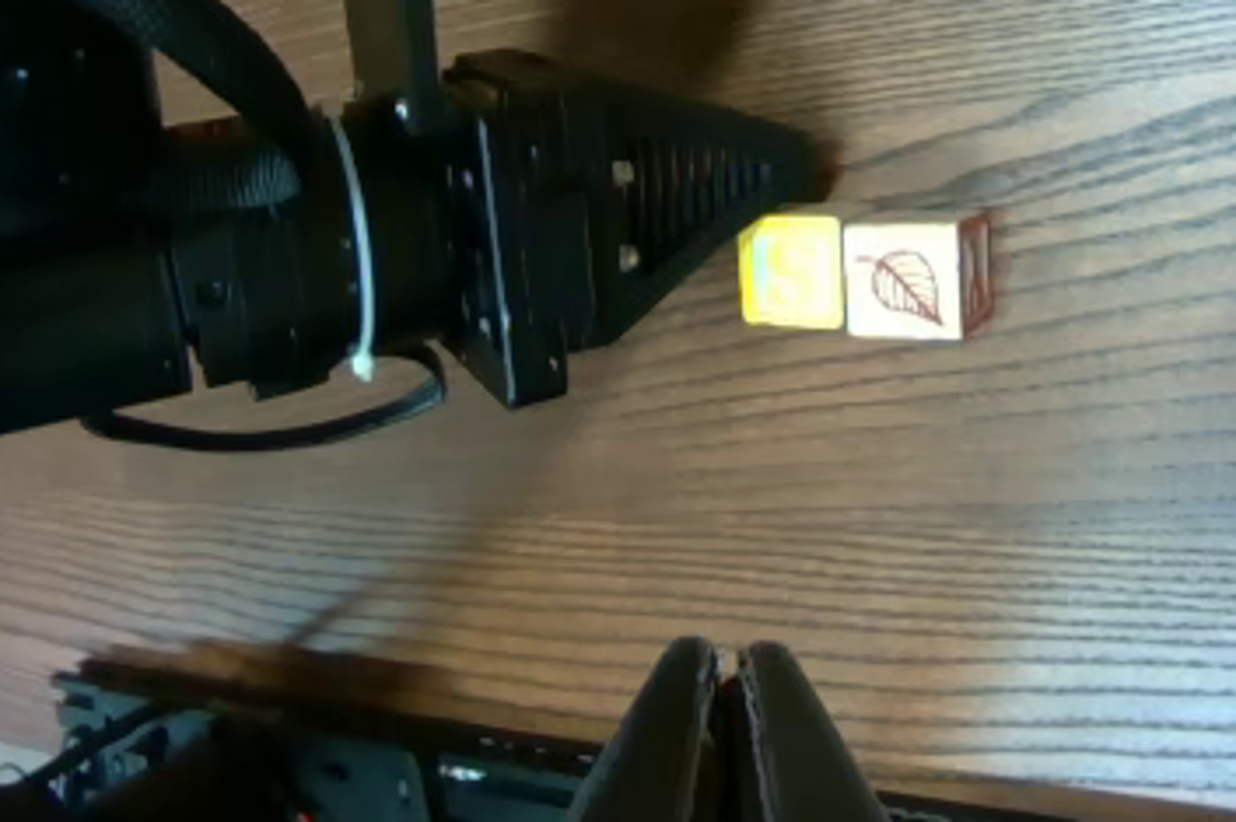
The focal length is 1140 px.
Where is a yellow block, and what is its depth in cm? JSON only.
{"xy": [789, 243], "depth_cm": 30.2}
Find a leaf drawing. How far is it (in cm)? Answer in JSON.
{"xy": [908, 292], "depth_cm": 28.9}
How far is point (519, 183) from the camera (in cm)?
24.0
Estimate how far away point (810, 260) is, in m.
0.300
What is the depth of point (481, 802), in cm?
41.4
